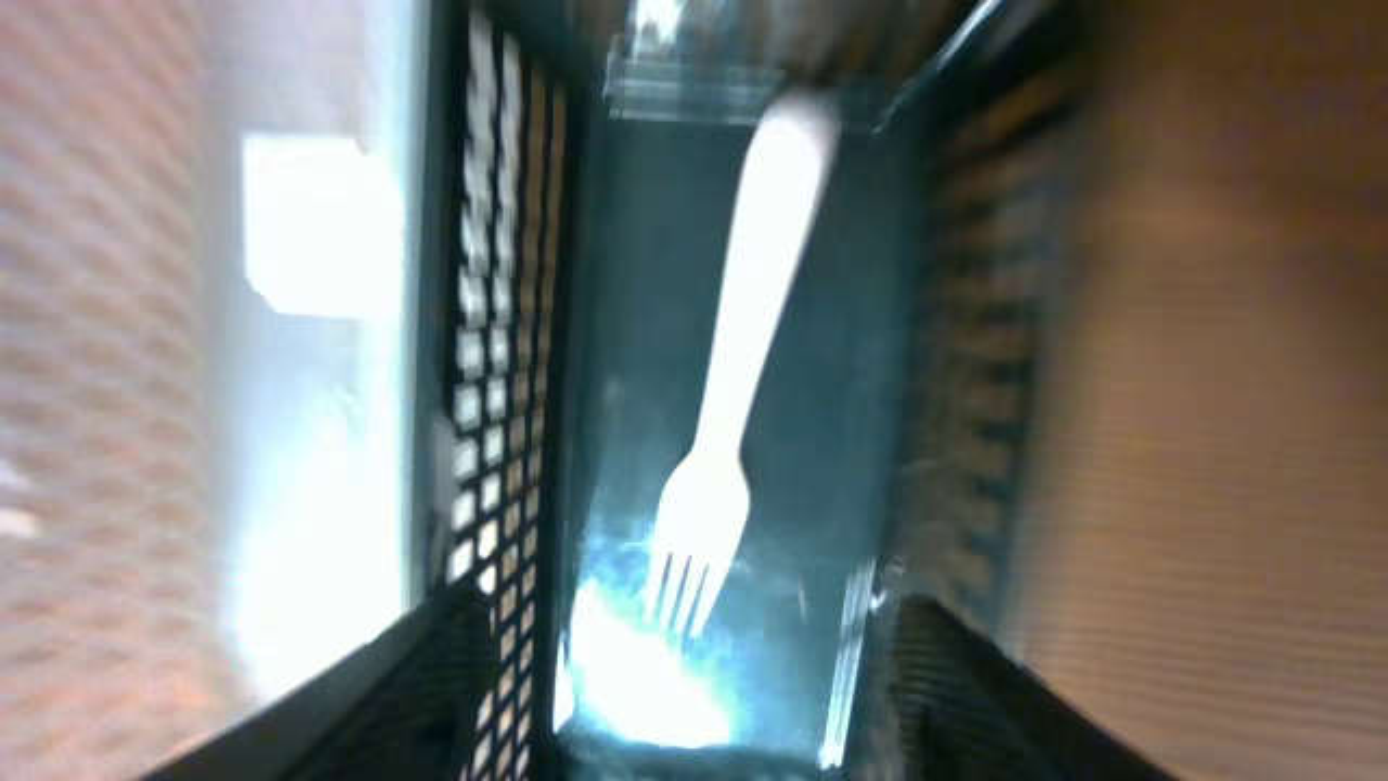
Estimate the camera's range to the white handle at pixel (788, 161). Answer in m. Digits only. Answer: 0.210
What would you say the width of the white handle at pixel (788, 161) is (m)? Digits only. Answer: 0.020
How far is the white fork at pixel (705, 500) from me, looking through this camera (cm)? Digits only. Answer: 22.5
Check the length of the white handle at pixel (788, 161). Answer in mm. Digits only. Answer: 112
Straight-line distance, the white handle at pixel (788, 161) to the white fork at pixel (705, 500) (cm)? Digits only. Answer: 10.7
